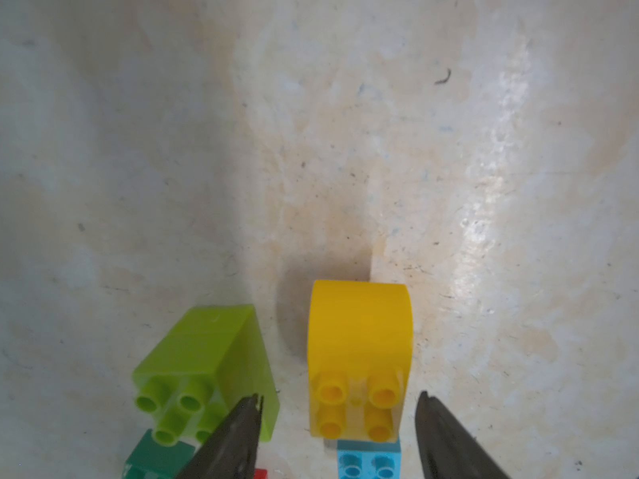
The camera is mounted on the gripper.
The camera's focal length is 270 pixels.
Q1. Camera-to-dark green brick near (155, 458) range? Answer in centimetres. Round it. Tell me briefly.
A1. About 15 cm from the camera.

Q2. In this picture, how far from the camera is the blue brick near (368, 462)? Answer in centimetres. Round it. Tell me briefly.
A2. Somewhere near 13 cm.

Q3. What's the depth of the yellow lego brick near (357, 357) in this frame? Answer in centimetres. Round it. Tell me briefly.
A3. Roughly 8 cm from the viewpoint.

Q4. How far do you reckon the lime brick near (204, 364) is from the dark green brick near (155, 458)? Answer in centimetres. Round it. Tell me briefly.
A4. Just about 12 cm.

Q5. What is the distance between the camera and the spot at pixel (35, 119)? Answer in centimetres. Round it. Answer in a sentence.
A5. I'd estimate 10 cm.

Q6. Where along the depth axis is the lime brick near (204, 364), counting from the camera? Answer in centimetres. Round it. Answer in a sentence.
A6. I'd say 9 cm.

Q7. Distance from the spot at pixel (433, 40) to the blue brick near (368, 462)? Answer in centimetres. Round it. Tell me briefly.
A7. Just about 16 cm.

